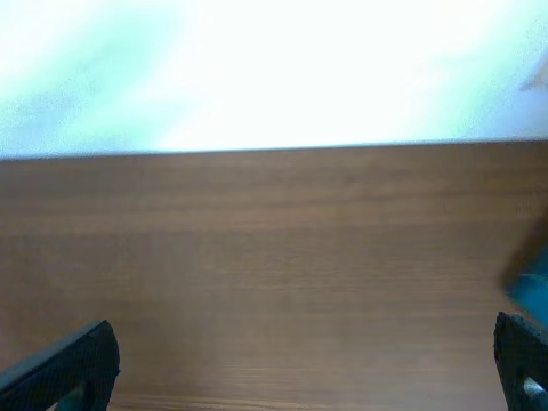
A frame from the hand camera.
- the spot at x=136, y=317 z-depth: 0.543 m
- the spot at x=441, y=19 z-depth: 0.405 m
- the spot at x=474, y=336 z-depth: 0.490 m
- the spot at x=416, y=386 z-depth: 0.472 m
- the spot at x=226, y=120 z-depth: 0.578 m
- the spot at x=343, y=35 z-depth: 0.430 m
